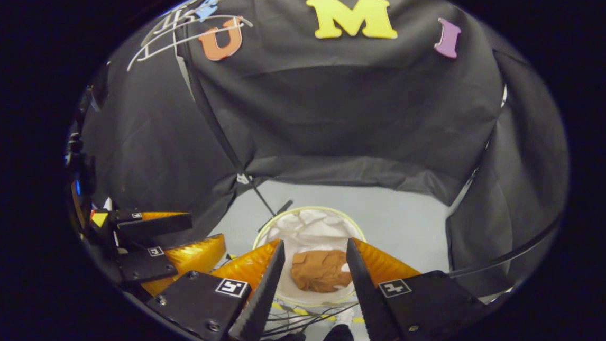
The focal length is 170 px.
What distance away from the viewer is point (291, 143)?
0.999 meters

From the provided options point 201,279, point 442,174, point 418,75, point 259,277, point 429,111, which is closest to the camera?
point 201,279

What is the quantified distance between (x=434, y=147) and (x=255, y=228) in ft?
4.232

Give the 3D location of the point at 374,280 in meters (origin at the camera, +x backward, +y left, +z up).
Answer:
(-0.073, -0.041, -0.074)

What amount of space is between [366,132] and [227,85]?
0.829m

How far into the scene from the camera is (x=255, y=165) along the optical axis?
3.615ft

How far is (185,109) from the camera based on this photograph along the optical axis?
0.731 metres

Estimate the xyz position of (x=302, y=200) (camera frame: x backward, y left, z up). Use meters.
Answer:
(-1.152, 0.007, -0.235)

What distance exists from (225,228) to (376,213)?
1.050m

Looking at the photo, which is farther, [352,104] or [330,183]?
[330,183]

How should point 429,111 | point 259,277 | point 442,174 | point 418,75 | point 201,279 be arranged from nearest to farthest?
1. point 201,279
2. point 259,277
3. point 418,75
4. point 429,111
5. point 442,174

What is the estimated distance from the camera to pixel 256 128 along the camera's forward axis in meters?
0.962

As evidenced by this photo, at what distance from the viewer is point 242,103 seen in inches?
32.94

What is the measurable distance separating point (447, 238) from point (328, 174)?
1.007 meters

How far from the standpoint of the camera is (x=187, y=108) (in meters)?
0.735

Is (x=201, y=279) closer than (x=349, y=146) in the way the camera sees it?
Yes

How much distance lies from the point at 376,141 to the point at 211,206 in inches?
51.05

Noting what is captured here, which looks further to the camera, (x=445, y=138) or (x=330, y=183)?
(x=330, y=183)

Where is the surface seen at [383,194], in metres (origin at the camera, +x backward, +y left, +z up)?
(-1.101, -0.573, -0.191)

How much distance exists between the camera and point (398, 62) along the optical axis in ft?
1.642

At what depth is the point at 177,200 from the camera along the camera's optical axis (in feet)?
3.499

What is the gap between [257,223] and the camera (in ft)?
3.446

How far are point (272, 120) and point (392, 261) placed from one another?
920 mm
